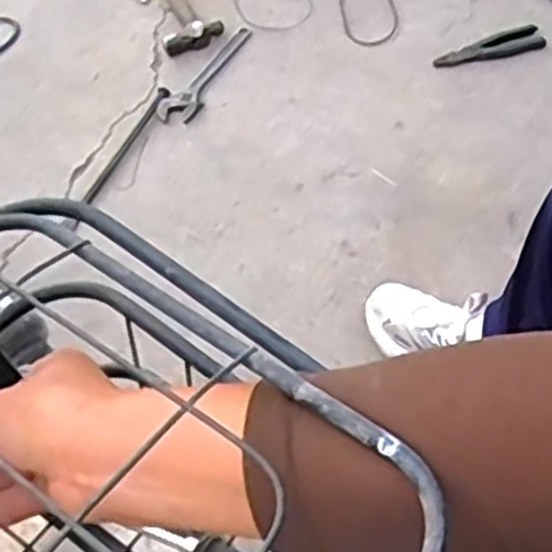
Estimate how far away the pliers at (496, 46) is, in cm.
132.3
